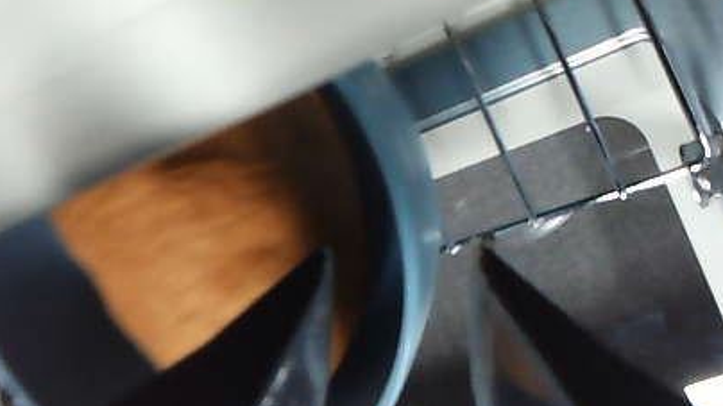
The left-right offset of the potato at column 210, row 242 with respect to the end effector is 3.9 centimetres to the left.
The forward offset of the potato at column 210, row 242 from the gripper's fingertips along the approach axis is 2.4 centimetres.
